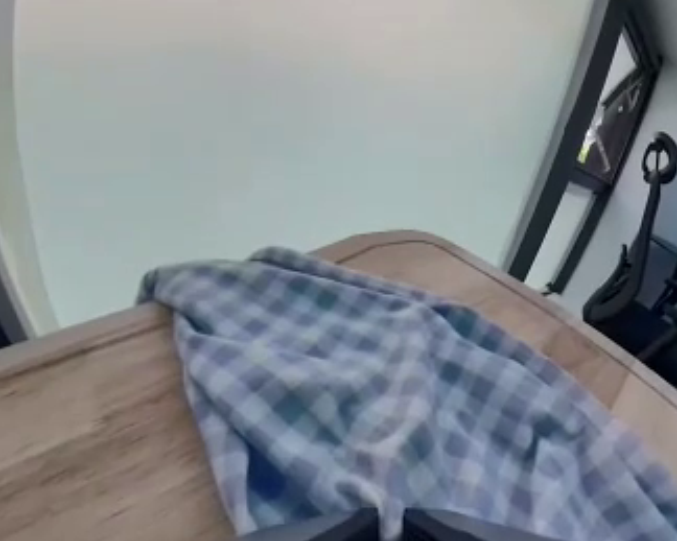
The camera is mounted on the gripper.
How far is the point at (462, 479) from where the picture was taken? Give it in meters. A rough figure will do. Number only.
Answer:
0.11
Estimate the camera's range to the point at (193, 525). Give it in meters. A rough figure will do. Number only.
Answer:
0.09
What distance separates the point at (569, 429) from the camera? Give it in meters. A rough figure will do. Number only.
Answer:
0.12
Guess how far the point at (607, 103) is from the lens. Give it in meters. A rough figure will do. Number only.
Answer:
1.53
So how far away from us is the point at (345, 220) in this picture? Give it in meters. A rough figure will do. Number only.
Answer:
0.80
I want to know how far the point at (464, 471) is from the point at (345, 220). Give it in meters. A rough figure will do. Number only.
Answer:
0.73
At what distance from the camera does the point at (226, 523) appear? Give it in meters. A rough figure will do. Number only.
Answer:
0.10
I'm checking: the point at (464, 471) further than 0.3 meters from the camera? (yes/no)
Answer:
no
